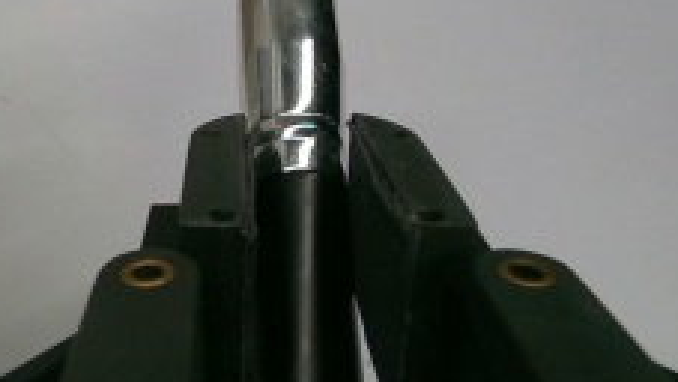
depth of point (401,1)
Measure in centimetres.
Point (401,1) sits about 33.9 centimetres away.
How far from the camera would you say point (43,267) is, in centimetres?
Around 21.0 centimetres.
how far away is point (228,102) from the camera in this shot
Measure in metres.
Maybe 0.272 metres.
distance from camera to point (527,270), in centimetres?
7.4 centimetres from the camera.
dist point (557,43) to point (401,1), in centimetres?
Around 8.1 centimetres, point to point.
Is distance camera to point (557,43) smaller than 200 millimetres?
No.
